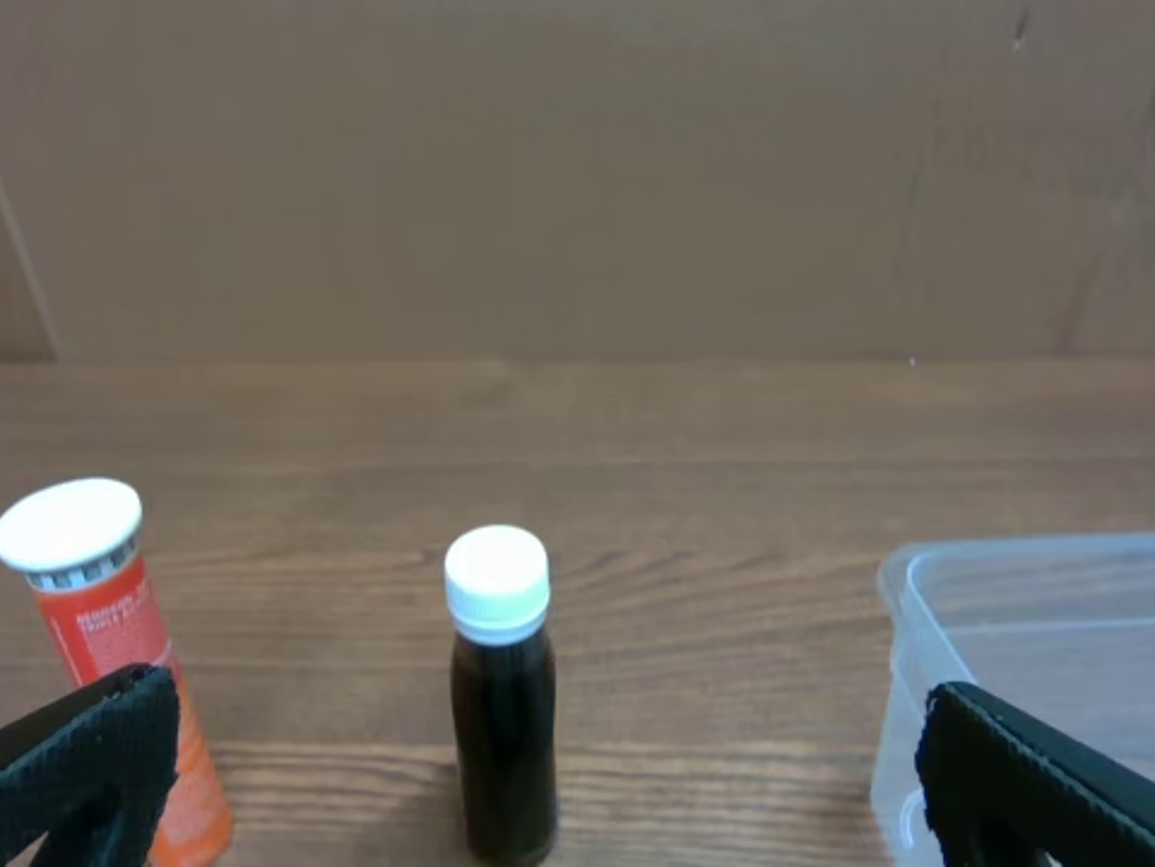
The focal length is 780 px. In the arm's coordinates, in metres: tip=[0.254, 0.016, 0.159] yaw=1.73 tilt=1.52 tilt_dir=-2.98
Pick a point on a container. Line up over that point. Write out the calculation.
Container: pixel (1139, 634)
Going straight down, the gripper lands: below the picture
Error right in the picture ≈ 0.205 m
Error up in the picture ≈ 0.135 m
Picture right, in the arm's axes = (cos(yaw), sin(yaw)) = (cos(1.73), sin(1.73)) = (-0.159, 0.987)
Picture up, in the arm's axes = (-sin(yaw), cos(yaw)) = (-0.987, -0.159)
Move = error right · picture right + error up · picture up = 0.205 · (-0.159, 0.987) + 0.135 · (-0.987, -0.159) = (-0.166, 0.181) m
Target = tip + move = (0.254, 0.016) + (-0.166, 0.181) = (0.088, 0.197) m
Length of the move = √((-0.166)² + 0.181²) = 0.246 m
Lined up before the move (within 0.02 m)? 0.246 ≥ 0.02, so no
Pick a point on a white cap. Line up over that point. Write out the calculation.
White cap: pixel (499, 562)
Going straight down, the gripper lands: below the picture
Error right in the picture ≈ -0.013 m
Error up in the picture ≈ 0.108 m
Picture right, in the arm's axes = (cos(yaw), sin(yaw)) = (cos(1.73), sin(1.73)) = (-0.159, 0.987)
Picture up, in the arm's axes = (-sin(yaw), cos(yaw)) = (-0.987, -0.159)
Move = error right · picture right + error up · picture up = -0.013 · (-0.159, 0.987) + 0.108 · (-0.987, -0.159) = (-0.105, -0.030) m
Target = tip + move = (0.254, 0.016) + (-0.105, -0.030) = (0.149, -0.014) m
Length of the move = √((-0.105)² + (-0.030)²) = 0.109 m
Lined up before the move (within 0.02 m)? 0.109 ≥ 0.02, so no
